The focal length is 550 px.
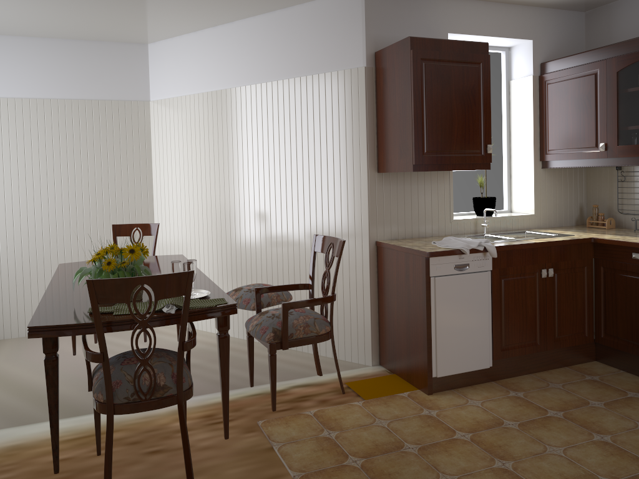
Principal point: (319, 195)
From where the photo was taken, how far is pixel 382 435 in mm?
2637

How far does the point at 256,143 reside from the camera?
4123mm

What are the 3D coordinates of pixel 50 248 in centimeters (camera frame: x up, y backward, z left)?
(-44, -458, 223)

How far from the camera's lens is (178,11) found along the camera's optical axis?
3926mm

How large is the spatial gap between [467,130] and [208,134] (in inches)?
82.6

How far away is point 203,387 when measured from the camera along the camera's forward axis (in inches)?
131

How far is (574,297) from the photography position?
3.47 m

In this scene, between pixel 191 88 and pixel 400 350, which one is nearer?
pixel 400 350

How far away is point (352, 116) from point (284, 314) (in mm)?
1601

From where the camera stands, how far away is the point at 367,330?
3.62 meters

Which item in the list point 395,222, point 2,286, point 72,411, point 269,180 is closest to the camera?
point 72,411

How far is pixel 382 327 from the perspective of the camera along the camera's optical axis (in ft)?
11.7

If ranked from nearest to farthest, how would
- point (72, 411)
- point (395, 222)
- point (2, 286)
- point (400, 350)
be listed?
point (72, 411) < point (400, 350) < point (395, 222) < point (2, 286)

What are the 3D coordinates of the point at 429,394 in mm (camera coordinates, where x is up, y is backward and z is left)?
(-1117, -3093, -618)

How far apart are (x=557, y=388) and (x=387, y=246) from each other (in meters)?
1.25

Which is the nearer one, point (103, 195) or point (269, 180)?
point (269, 180)

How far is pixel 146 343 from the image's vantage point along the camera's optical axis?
425 cm

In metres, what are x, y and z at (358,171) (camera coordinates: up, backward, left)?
(0.15, -3.60, -0.25)

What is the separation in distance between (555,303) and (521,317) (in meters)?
0.28

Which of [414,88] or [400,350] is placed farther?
[400,350]

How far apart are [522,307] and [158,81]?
11.2 feet

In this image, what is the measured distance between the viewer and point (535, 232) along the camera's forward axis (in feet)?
12.4

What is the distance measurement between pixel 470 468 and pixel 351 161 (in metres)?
1.94
